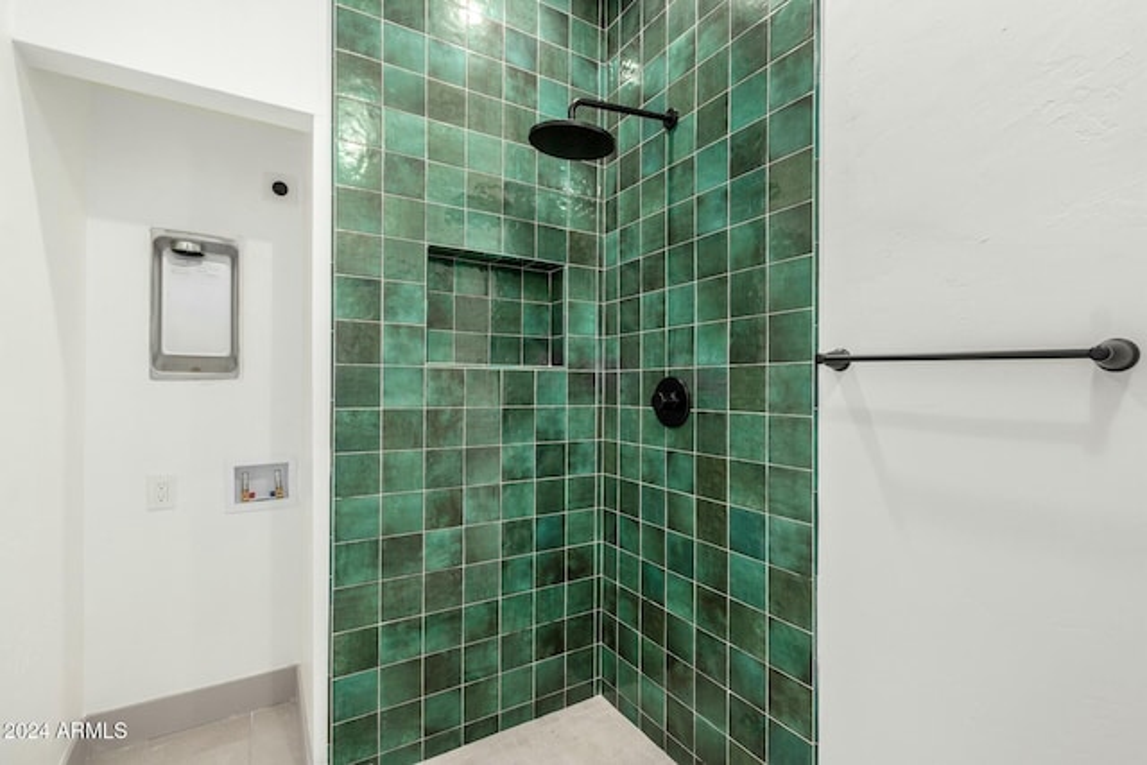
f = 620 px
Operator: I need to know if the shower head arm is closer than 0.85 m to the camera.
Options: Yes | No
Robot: No
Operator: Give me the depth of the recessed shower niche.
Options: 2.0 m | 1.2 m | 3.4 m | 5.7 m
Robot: 2.0 m
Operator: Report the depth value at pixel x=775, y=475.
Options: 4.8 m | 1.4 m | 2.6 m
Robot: 1.4 m
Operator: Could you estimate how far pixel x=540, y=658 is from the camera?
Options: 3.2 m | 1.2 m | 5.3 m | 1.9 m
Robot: 1.9 m
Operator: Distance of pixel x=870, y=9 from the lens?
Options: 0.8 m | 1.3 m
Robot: 1.3 m
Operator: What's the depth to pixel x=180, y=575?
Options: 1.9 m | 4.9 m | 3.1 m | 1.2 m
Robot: 1.9 m
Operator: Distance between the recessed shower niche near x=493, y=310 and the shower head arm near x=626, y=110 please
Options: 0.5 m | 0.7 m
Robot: 0.7 m
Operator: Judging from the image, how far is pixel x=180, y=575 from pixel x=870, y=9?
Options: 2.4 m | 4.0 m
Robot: 2.4 m
